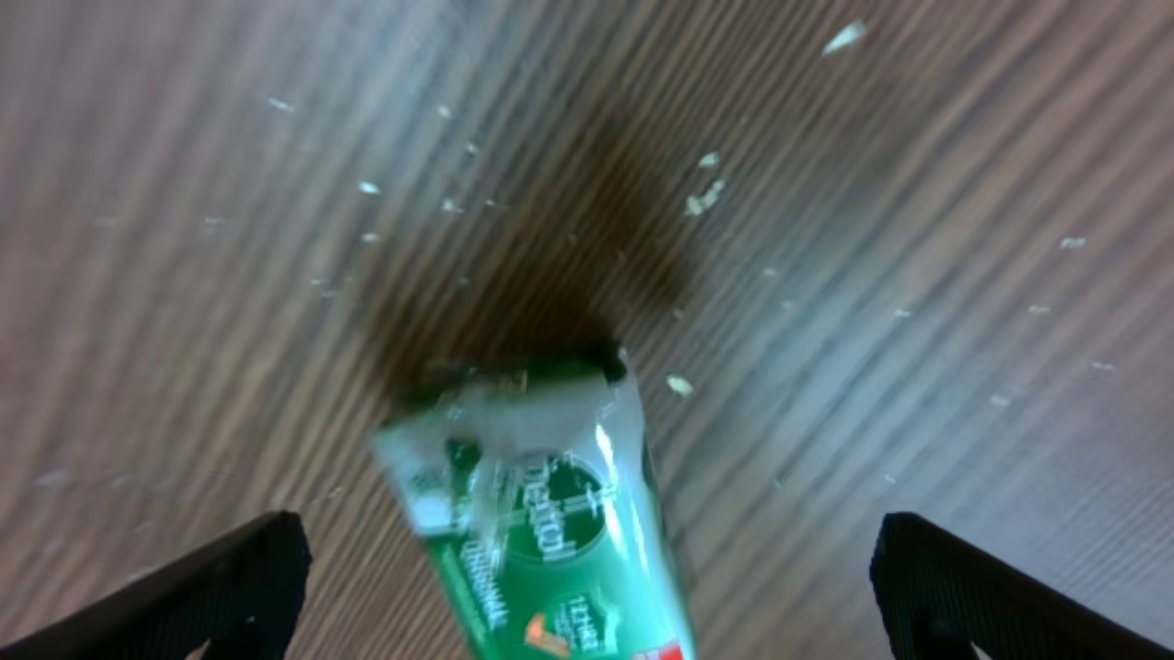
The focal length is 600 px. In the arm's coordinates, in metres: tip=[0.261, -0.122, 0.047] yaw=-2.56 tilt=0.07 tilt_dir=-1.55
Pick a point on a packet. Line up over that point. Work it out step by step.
Packet: pixel (510, 451)
Where the gripper would land: (576, 452)
Gap right in the picture: about -0.013 m
Gap up in the picture: about 0.000 m
Picture right, in the arm's axes = (cos(yaw), sin(yaw)) = (cos(-2.56), sin(-2.56)) = (-0.836, -0.549)
Picture up, in the arm's axes = (-sin(yaw), cos(yaw)) = (0.549, -0.836)
Move = gap right * picture right + gap up * picture up = -0.013 * (-0.836, -0.549) + 0.000 * (0.549, -0.836) = (0.011, 0.007) m
Target = tip + move = (0.261, -0.122) + (0.011, 0.007) = (0.272, -0.115) m
Distance to move = sqrt(0.011^2 + 0.007^2) = 0.013 m
Lined up already (within 0.02 m)? 0.013 < 0.02, so yes
